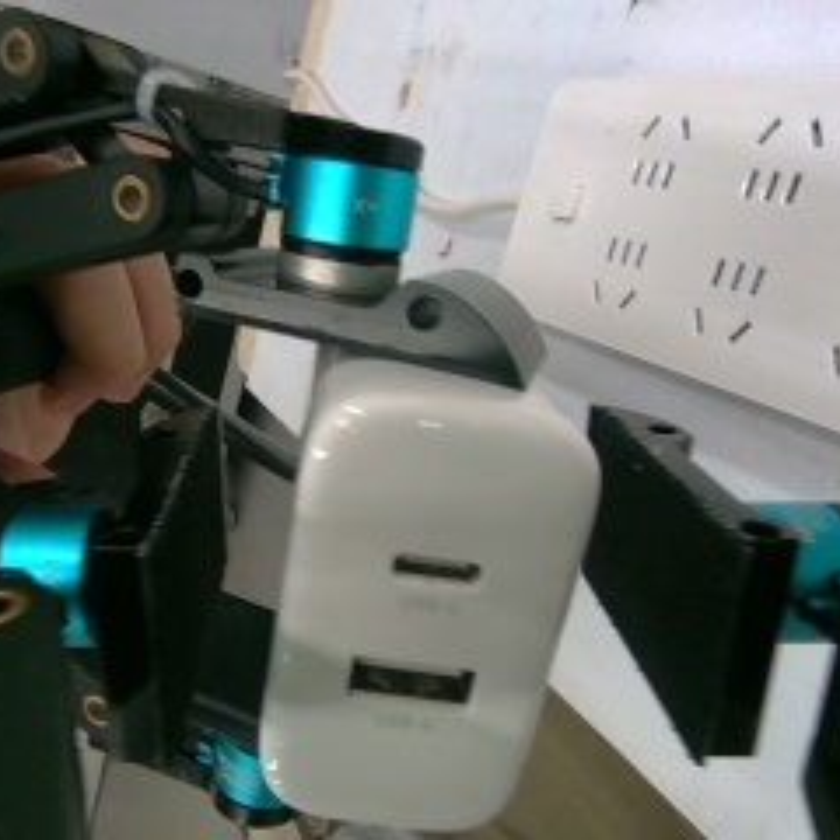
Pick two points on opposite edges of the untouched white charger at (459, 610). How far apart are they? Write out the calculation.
Real size: about 2.2 cm
Edge pixels: (284, 573), (558, 631)
Apparent size = sqrt((558 - 284)^2 + (631 - 573)^2) = 280 px
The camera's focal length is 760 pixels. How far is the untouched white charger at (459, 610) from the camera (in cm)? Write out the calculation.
Depth = focal length * real size / apparent size = 760 * 2.2 / 280 = 6.0 cm
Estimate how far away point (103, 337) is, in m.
0.14
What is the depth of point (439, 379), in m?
0.06
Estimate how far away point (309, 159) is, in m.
0.07
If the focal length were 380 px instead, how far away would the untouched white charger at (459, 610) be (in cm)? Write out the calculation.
Depth = focal length * real size / apparent size = 380 * 2.2 / 280 = 3.0 cm
